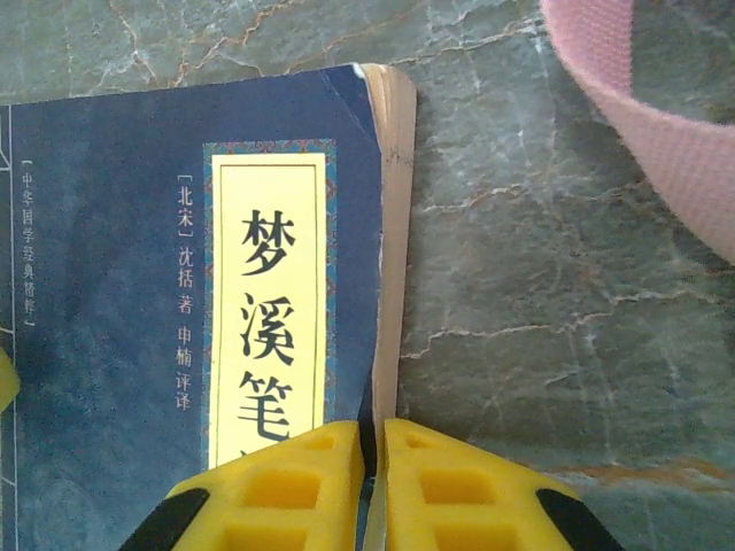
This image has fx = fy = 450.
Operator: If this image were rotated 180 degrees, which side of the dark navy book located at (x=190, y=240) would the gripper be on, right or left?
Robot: left
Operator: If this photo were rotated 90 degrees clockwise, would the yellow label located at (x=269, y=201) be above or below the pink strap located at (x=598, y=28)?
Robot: above
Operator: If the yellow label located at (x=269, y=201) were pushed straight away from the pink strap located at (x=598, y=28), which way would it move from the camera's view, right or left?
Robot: left
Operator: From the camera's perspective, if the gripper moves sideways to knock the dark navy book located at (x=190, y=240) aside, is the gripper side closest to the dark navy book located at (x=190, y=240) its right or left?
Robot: left
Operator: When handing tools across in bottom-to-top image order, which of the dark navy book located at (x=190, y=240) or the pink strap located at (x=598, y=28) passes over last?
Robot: the pink strap
